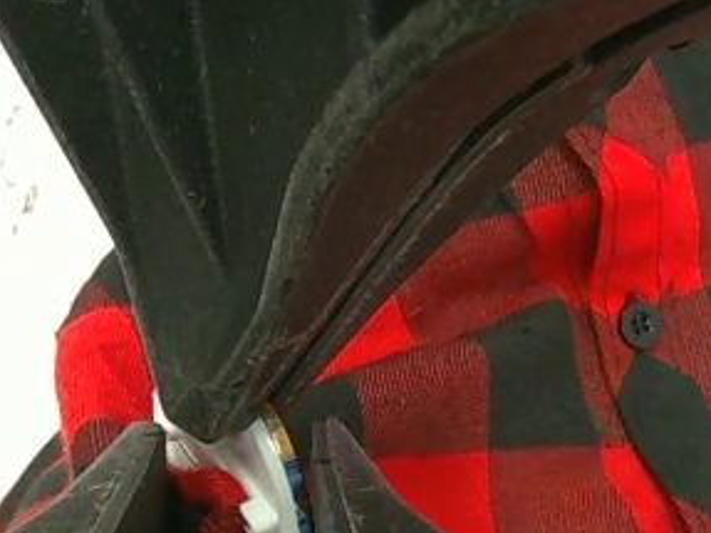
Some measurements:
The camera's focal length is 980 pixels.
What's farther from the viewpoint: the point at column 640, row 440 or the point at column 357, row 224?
That's the point at column 640, row 440.
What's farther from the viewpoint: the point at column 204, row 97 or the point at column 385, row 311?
That's the point at column 385, row 311.
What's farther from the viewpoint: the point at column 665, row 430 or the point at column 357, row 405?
That's the point at column 665, row 430.
